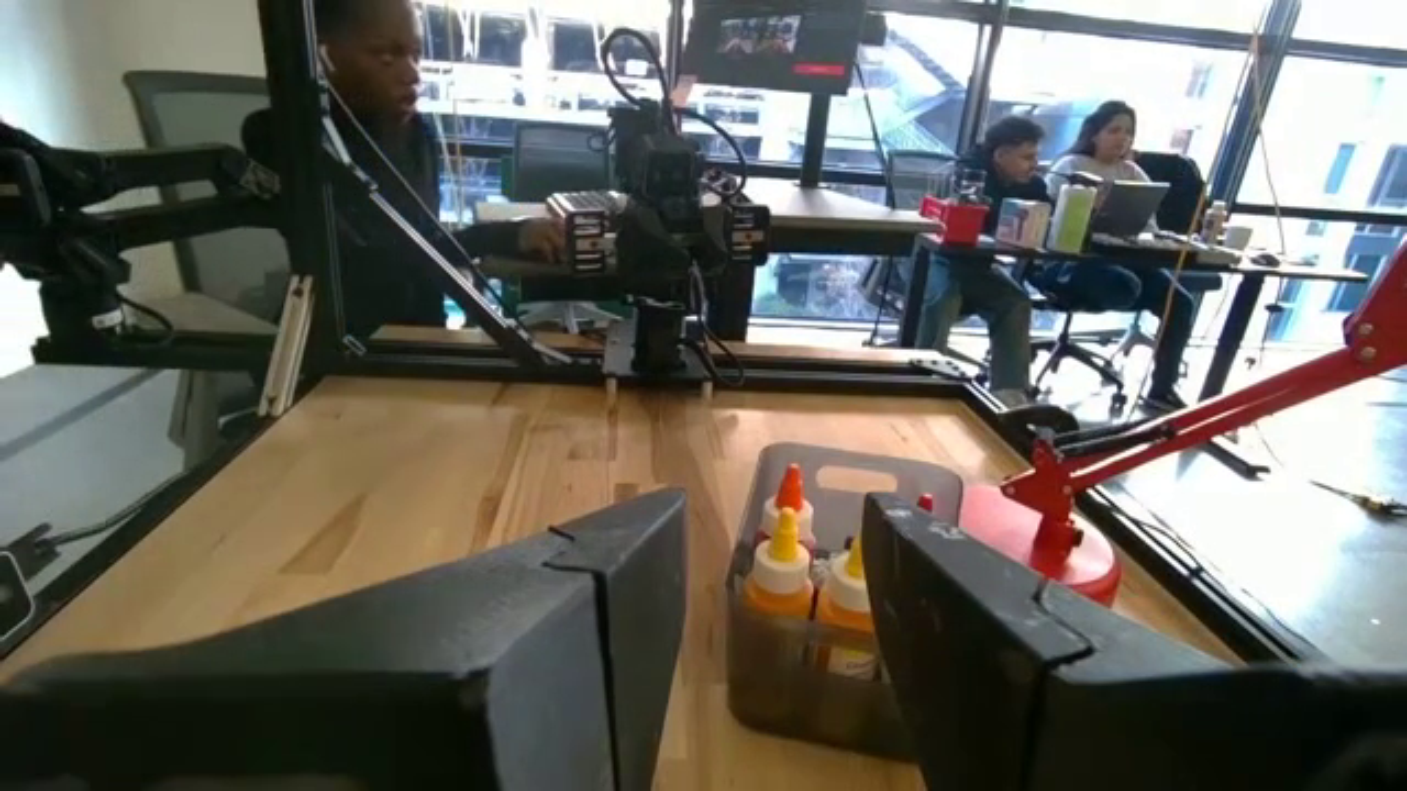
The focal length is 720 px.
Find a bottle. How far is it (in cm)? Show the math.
Position in the image: (779, 589)
Endpoints: (775, 615), (789, 508)
Size in the image = sqrt((789 - 775)**2 + (615 - 508)**2) = 108 px
Actual size ~ 5.2 cm
Depth = focal length * actual size / size in the image = 720 * 5.2 / 108 = 34.7 cm
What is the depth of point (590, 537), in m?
0.084
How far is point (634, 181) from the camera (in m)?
0.653
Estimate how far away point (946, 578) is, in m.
0.076
